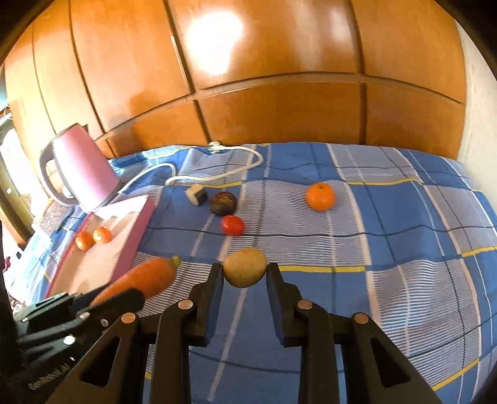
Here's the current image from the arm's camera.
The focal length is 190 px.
How much jaw opening does the pale round fruit seen at (244, 267) require?
[a] 2.8 centimeters
[b] 4.9 centimeters
-> a
What width must the gripper clear to close on the red tomato seen at (232, 225)?
[a] 1.4 centimeters
[b] 3.0 centimeters
-> b
i need the depth for the pale round fruit seen at (244, 267)
[a] 11.1 centimeters
[b] 5.4 centimeters
-> a
Say the depth of the red tomato seen at (232, 225).
[a] 6.9 centimeters
[b] 13.0 centimeters
[c] 24.2 centimeters
[d] 45.3 centimeters
-> c
